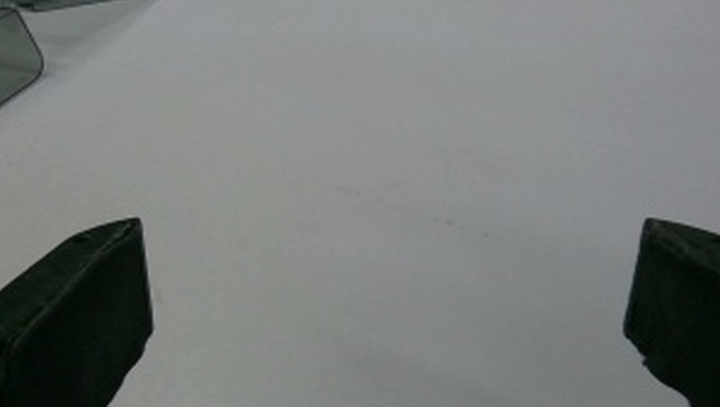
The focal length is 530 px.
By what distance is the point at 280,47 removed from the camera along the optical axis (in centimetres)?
33.4

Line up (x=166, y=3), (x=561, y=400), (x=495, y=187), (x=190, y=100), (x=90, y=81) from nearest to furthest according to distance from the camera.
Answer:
(x=561, y=400)
(x=495, y=187)
(x=190, y=100)
(x=90, y=81)
(x=166, y=3)

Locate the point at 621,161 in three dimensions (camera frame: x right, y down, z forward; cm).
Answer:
(11.1, -1.8, 22.6)

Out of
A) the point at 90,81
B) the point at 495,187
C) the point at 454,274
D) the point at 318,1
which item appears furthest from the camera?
the point at 318,1

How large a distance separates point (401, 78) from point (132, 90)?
165 millimetres

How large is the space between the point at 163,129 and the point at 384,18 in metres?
0.160

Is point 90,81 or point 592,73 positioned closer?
point 592,73

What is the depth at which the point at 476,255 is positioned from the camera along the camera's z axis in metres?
0.200

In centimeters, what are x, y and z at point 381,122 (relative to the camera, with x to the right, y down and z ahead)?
(1.1, -4.1, 26.5)

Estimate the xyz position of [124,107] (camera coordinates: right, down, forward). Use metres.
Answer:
(-0.139, -0.057, 0.305)

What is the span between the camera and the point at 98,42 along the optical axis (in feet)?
1.229

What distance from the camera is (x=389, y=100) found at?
278mm

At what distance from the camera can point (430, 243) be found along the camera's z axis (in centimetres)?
20.7

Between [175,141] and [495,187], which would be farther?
[175,141]

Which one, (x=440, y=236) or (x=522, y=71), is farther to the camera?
(x=522, y=71)

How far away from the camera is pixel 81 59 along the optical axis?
36.0 centimetres

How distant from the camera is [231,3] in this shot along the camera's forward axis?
1.289 ft

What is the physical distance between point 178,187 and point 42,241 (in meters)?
0.065

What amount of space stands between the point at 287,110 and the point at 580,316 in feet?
0.582

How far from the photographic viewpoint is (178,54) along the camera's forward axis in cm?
34.5

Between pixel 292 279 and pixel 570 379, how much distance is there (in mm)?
101

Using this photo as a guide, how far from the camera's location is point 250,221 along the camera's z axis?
0.226 m

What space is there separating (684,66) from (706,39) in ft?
0.101
